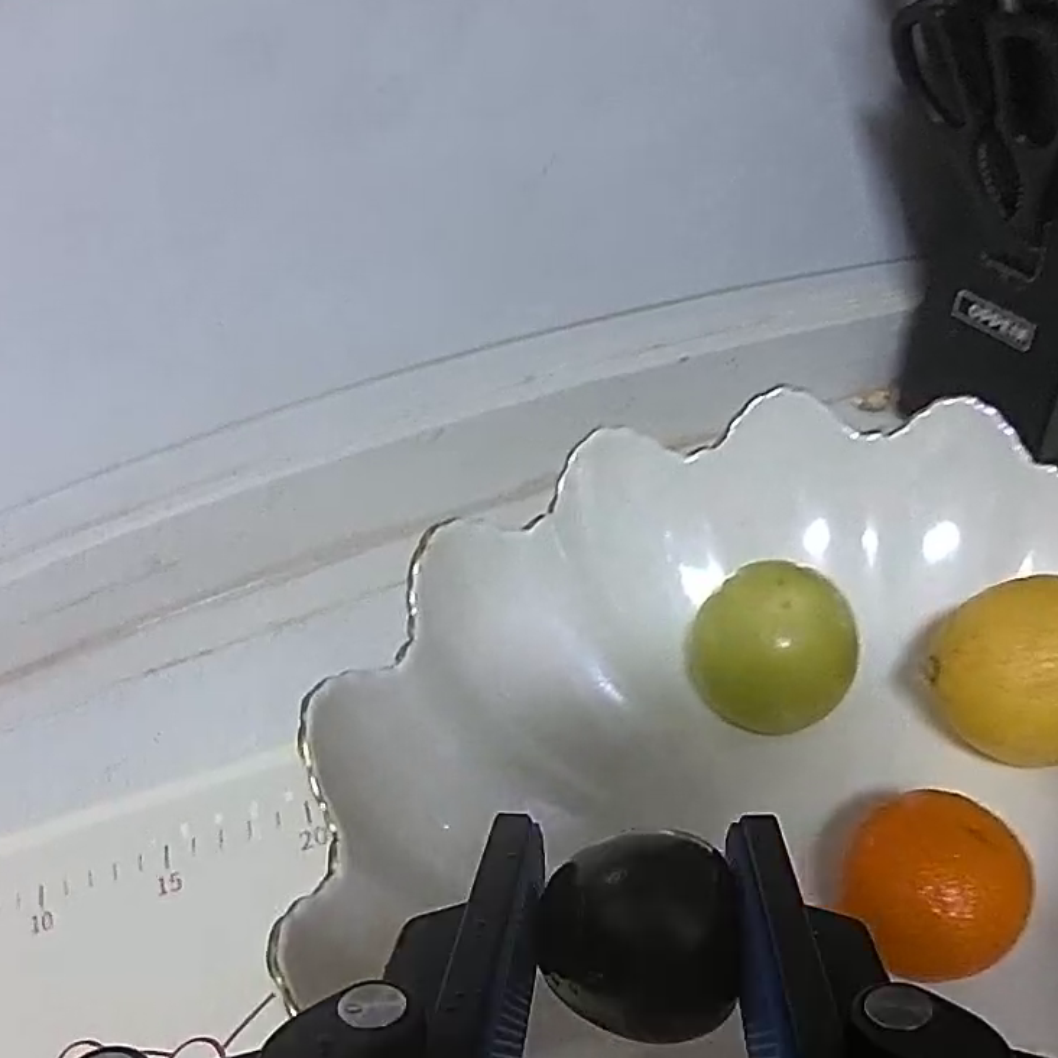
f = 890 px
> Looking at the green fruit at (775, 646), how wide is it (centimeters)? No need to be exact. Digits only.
5
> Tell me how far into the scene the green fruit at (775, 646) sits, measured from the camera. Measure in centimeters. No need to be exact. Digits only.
24
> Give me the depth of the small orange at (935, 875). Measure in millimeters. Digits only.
182
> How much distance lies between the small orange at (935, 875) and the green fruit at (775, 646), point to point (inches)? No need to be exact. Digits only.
3
